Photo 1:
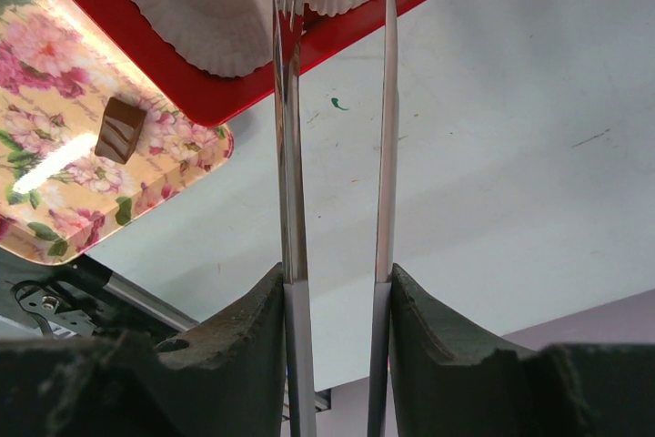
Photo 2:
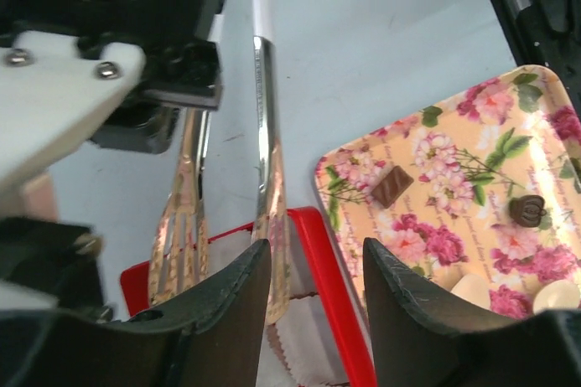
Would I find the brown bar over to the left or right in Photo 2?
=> right
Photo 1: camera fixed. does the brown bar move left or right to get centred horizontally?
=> right
